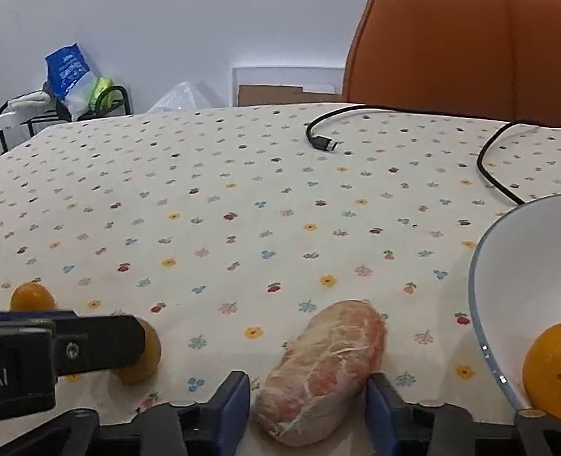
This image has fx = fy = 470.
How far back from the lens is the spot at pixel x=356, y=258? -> approx. 230 mm
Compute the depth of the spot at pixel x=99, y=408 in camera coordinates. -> approx. 160 mm
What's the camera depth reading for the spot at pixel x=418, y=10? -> approx. 488 mm
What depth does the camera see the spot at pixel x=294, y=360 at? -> approx. 133 mm
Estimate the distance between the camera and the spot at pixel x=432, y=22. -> approx. 492 mm
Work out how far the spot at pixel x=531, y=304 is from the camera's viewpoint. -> approx. 170 mm
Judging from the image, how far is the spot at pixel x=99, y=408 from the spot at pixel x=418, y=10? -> approx. 513 mm
